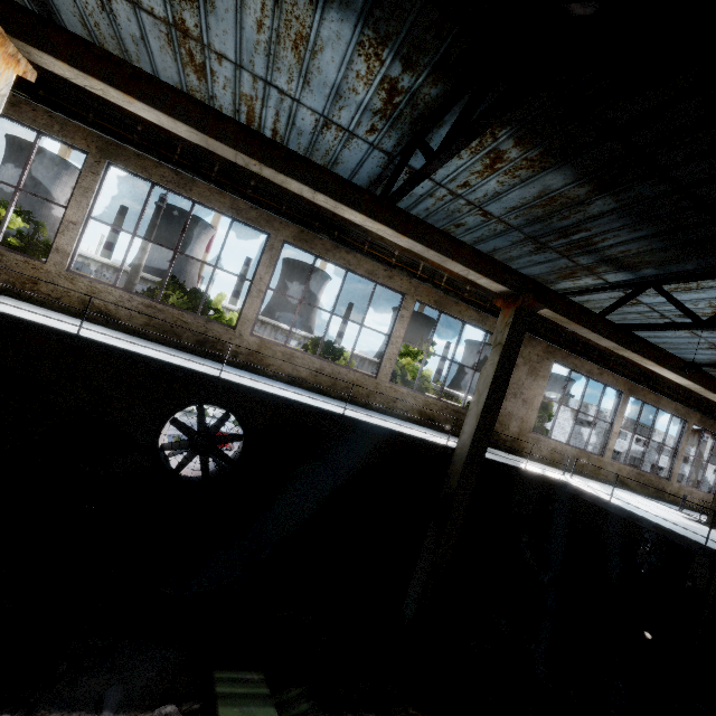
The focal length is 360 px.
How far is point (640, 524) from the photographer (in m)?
7.86

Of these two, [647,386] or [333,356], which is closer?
[647,386]

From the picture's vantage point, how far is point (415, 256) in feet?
34.4

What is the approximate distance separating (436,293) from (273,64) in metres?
6.75

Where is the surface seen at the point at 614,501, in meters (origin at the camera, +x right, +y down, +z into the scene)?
(6.25, 3.50, 8.72)

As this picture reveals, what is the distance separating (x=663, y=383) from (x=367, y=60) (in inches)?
620

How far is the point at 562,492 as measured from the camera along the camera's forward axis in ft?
42.5

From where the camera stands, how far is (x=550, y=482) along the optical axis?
9578mm

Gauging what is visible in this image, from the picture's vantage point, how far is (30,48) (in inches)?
200

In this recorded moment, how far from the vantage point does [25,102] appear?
7.43m

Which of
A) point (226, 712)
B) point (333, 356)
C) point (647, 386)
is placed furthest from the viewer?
point (333, 356)

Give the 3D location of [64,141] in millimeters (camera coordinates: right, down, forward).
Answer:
(-6348, -4679, 7738)

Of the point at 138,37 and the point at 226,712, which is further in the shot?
the point at 138,37

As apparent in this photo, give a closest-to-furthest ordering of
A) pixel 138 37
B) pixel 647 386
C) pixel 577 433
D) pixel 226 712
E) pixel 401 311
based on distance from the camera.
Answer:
pixel 226 712
pixel 138 37
pixel 401 311
pixel 647 386
pixel 577 433

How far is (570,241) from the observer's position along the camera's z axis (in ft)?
27.9

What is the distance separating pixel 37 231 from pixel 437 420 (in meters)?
23.9

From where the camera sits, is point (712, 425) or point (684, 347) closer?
point (684, 347)

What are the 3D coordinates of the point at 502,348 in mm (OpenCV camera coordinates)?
(3217, -211, 7949)

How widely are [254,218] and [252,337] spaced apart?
2.98 m

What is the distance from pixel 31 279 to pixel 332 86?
24.2ft

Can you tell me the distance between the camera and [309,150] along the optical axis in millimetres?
8398

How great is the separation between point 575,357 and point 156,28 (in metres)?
14.2

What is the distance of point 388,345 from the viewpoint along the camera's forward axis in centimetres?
1042
